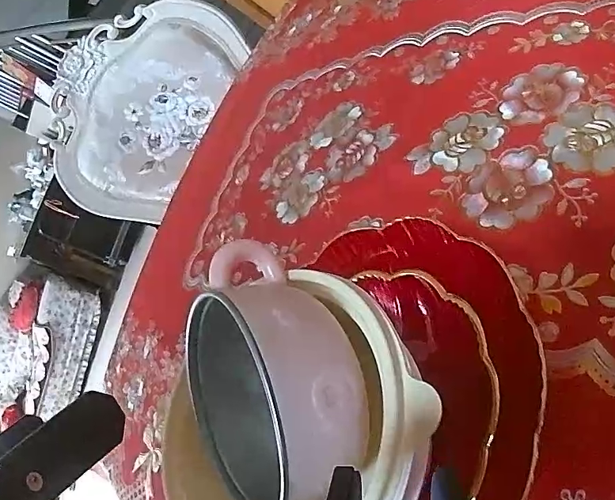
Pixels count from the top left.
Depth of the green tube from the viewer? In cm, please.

not in view

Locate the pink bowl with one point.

(310,381)

